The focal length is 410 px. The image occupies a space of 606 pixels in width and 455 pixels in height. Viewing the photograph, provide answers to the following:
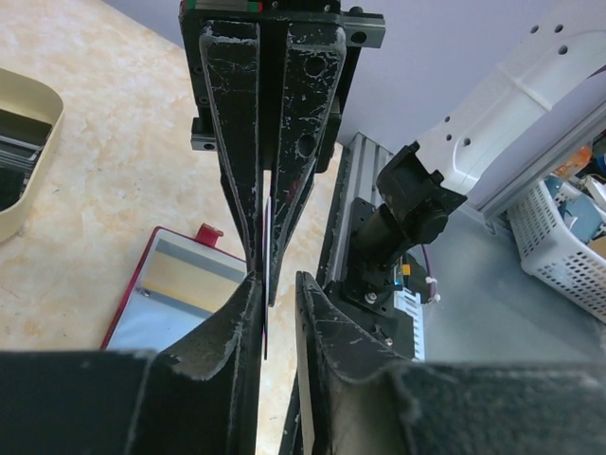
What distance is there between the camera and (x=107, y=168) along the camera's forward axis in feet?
1.356

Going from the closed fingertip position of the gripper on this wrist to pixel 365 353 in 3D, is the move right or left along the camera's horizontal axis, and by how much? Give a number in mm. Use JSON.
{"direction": "right", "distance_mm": 21}

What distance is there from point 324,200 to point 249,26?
44.0 cm

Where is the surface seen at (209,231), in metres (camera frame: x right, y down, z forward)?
(-0.094, 0.004, 0.407)

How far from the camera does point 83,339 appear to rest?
0.294 m

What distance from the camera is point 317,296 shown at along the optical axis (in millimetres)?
116

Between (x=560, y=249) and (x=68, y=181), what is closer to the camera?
(x=68, y=181)

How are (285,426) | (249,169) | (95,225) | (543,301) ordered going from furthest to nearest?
(543,301) → (95,225) → (285,426) → (249,169)

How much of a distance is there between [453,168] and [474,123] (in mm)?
46

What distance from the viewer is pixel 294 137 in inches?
6.64

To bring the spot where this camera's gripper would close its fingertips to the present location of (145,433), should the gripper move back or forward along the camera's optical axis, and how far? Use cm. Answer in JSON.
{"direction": "back", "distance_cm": 11.8}

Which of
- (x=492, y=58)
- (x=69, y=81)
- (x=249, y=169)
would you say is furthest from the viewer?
(x=492, y=58)

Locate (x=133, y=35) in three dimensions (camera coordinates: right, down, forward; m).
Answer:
(-0.261, -0.296, 0.612)

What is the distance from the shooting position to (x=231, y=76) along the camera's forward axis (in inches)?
5.98

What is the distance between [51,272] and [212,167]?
0.235 metres

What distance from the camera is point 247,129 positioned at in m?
0.166

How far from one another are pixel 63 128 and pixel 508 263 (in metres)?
0.710

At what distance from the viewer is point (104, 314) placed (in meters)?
0.316

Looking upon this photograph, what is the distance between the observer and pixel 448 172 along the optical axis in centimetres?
41.8

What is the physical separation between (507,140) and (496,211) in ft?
1.508

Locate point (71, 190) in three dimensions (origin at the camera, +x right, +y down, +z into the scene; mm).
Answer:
(-219, -35, 373)

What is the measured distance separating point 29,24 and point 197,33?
1.669 ft

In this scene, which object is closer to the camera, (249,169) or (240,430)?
(240,430)

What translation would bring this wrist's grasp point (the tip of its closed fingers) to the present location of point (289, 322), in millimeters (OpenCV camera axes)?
(-5, 75, 259)

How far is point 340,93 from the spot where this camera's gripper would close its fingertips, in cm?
9.9

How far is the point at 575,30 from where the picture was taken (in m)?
0.345

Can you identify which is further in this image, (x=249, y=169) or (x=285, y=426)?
(x=285, y=426)
